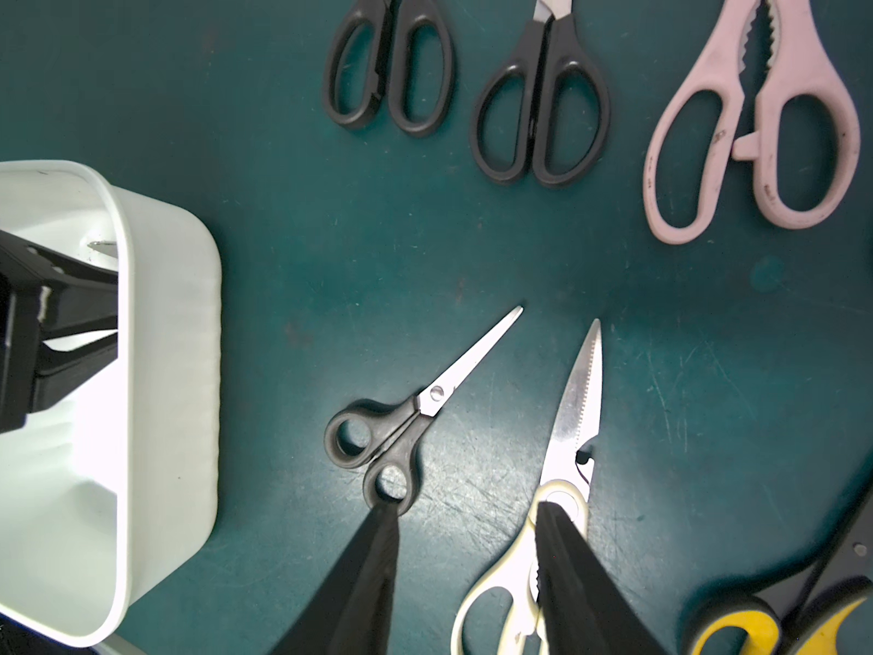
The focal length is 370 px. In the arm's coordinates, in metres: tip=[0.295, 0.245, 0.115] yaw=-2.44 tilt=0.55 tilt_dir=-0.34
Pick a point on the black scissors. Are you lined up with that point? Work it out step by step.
Black scissors: at (789, 617)
Where the gripper would land: (515, 428)
Gap right in the picture ≈ 0.118 m
Gap up in the picture ≈ -0.067 m
Picture right, in the arm's axes = (cos(yaw), sin(yaw)) = (cos(-2.44), sin(-2.44)) = (-0.764, -0.645)
Picture up, in the arm's axes = (-sin(yaw), cos(yaw)) = (0.645, -0.764)
Move = gap right · picture right + gap up · picture up = 0.118 · (-0.764, -0.645) + (-0.067) · (0.645, -0.764) = (-0.133, -0.025) m
Goal = tip + move = (0.295, 0.245) + (-0.133, -0.025) = (0.162, 0.220) m
Distance to move = √((-0.133)² + (-0.025)²) = 0.135 m
Lined up (within 0.02 m)? 0.135 ≥ 0.02, so no
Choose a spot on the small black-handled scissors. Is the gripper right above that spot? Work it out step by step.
Small black-handled scissors: at (396, 428)
Where the gripper would land: (515, 428)
Gap right in the picture ≈ -0.067 m
Gap up in the picture ≈ -0.005 m
Picture right, in the arm's axes = (cos(yaw), sin(yaw)) = (cos(-2.44), sin(-2.44)) = (-0.764, -0.645)
Picture up, in the arm's axes = (-sin(yaw), cos(yaw)) = (0.645, -0.764)
Move = gap right · picture right + gap up · picture up = -0.067 · (-0.764, -0.645) + (-0.005) · (0.645, -0.764) = (0.048, 0.047) m
Goal = tip + move = (0.295, 0.245) + (0.048, 0.047) = (0.343, 0.292) m
Distance to move = √(0.048² + 0.047²) = 0.067 m
Lined up (within 0.02 m)? 0.067 ≥ 0.02, so no
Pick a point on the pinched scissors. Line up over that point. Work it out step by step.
Pinched scissors: at (800, 73)
Where the gripper would land: (515, 428)
Gap right in the picture ≈ 0.116 m
Gap up in the picture ≈ 0.148 m
Picture right, in the arm's axes = (cos(yaw), sin(yaw)) = (cos(-2.44), sin(-2.44)) = (-0.764, -0.645)
Picture up, in the arm's axes = (-sin(yaw), cos(yaw)) = (0.645, -0.764)
Move = gap right · picture right + gap up · picture up = 0.116 · (-0.764, -0.645) + 0.148 · (0.645, -0.764) = (0.007, -0.188) m
Goal = tip + move = (0.295, 0.245) + (0.007, -0.188) = (0.302, 0.057) m
Distance to move = √(0.007² + (-0.188)²) = 0.188 m
Already lined up (within 0.02 m)? 0.188 ≥ 0.02, so no
